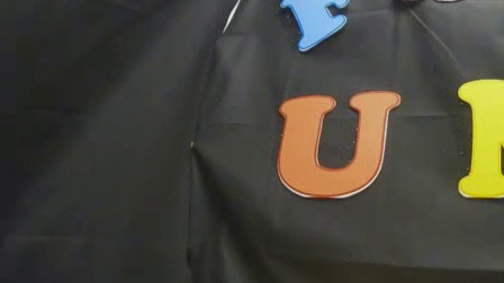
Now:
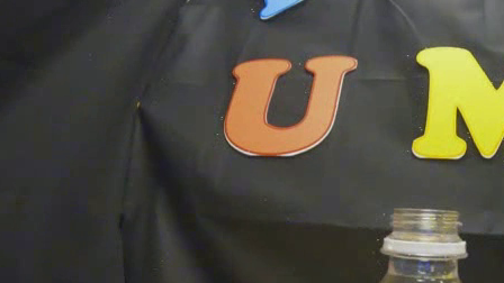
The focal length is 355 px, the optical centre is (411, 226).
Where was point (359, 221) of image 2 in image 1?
[412, 261]
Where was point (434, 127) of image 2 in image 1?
[480, 166]
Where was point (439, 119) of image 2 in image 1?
[484, 157]
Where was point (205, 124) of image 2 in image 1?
[259, 165]
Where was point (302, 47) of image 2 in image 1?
[344, 82]
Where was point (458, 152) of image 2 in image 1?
[503, 190]
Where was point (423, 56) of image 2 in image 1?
[465, 90]
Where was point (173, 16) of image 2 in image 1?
[211, 49]
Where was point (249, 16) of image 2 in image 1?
[287, 47]
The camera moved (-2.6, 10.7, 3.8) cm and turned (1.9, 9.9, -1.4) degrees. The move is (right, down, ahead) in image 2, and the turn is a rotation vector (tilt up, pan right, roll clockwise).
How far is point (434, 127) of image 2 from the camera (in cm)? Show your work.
In image 1: (480, 166)
Lens distortion: too large to triangulate
Estimated depth ~ 65.2 cm
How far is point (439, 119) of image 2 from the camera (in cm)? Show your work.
In image 1: (484, 157)
Lens distortion: too large to triangulate
Estimated depth ~ 65.3 cm
